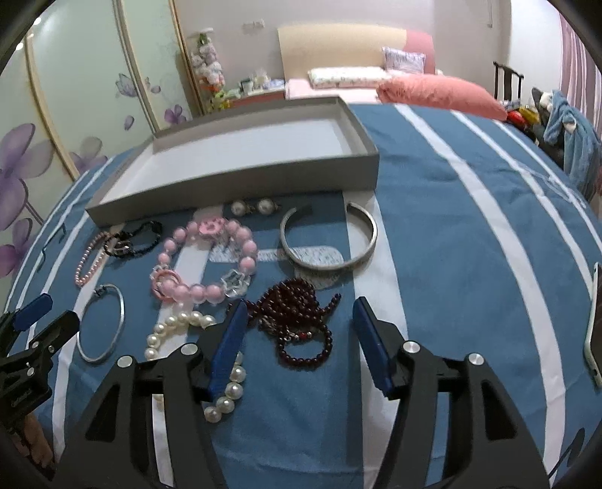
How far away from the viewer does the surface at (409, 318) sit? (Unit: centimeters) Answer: About 11.8 cm
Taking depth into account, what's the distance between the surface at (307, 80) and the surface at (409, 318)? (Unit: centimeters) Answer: About 213.9 cm
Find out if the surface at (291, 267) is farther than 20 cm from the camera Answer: No
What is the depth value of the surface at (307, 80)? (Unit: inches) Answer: About 65.7 in
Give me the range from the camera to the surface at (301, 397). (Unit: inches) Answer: About 3.9 in
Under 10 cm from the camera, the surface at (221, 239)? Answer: No
